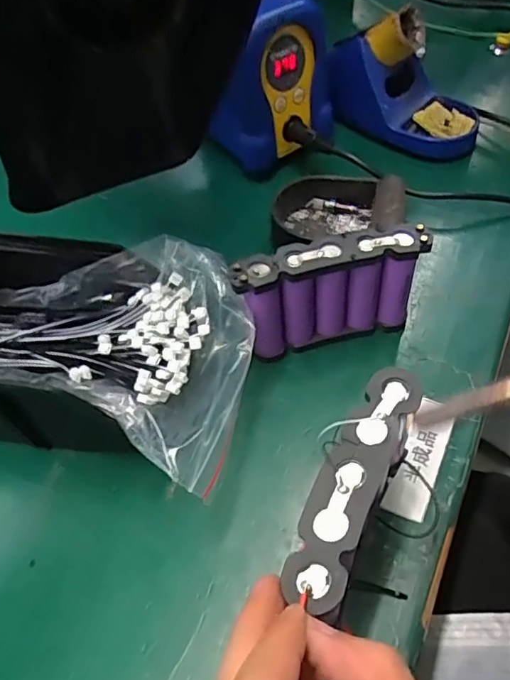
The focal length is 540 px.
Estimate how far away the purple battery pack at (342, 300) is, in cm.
34.3
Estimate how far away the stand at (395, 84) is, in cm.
47.7
